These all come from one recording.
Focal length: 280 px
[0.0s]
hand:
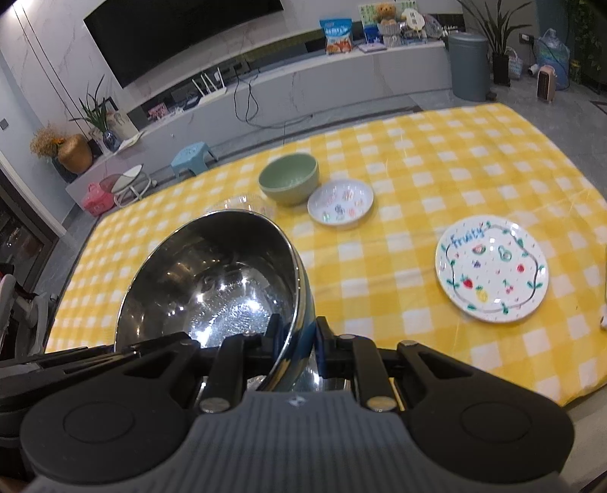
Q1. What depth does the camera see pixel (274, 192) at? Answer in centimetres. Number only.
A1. 40.8

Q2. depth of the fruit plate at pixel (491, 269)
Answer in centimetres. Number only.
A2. 27.1

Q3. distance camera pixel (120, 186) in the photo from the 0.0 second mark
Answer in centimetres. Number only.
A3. 147.6

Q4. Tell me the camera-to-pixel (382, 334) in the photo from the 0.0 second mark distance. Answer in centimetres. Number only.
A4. 28.1

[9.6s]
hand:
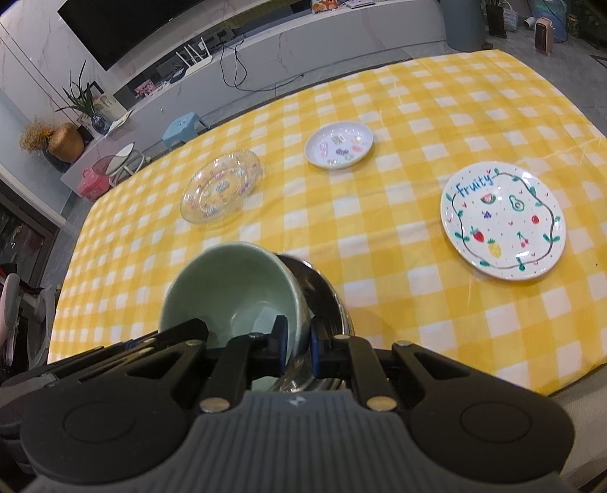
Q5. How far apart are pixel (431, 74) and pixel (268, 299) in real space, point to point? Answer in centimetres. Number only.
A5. 49.5

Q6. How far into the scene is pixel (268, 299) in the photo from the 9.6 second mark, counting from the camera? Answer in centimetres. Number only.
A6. 16.9

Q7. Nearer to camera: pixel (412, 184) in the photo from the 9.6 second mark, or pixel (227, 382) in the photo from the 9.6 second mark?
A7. pixel (227, 382) in the photo from the 9.6 second mark

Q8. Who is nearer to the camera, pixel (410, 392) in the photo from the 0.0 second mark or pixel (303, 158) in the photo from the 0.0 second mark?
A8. pixel (410, 392) in the photo from the 0.0 second mark

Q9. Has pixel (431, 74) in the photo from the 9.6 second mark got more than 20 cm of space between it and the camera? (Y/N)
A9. Y

